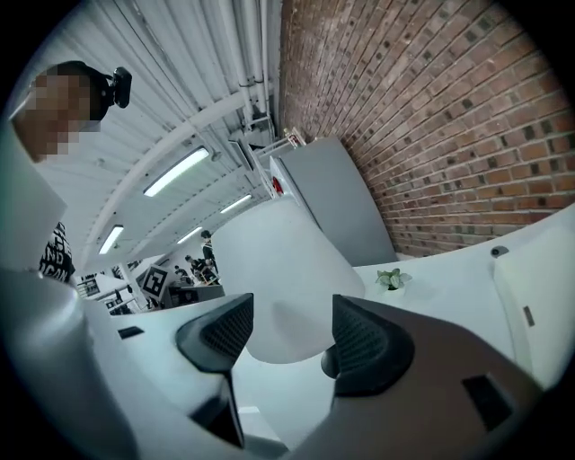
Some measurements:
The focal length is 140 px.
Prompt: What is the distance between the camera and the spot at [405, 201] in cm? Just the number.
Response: 74

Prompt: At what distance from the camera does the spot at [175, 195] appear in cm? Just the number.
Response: 274

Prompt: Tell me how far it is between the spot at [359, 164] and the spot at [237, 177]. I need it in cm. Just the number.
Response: 328

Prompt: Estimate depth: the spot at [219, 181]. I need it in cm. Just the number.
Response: 338

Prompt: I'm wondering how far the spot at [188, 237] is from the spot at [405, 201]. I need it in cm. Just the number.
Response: 536

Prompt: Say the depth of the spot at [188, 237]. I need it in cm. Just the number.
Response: 401

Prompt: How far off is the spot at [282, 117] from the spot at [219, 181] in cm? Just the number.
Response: 248

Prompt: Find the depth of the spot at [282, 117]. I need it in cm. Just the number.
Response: 172

